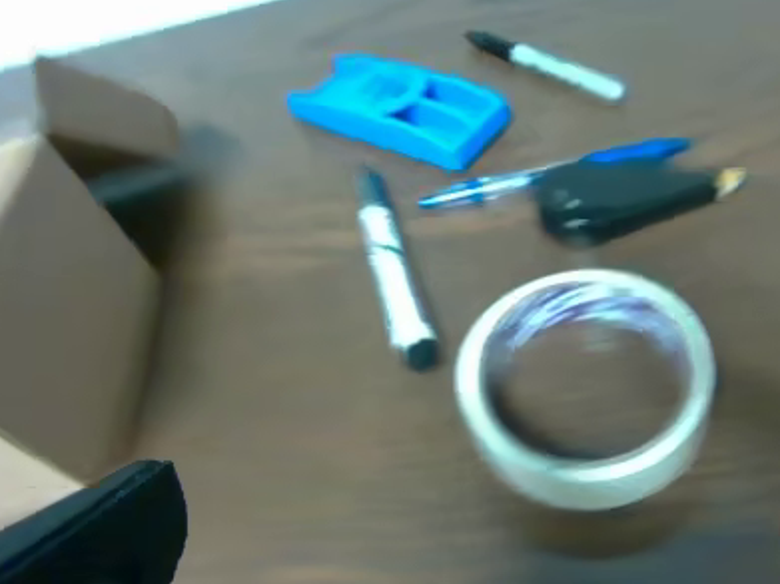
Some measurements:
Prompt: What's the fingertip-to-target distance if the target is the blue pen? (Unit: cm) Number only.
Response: 25.6

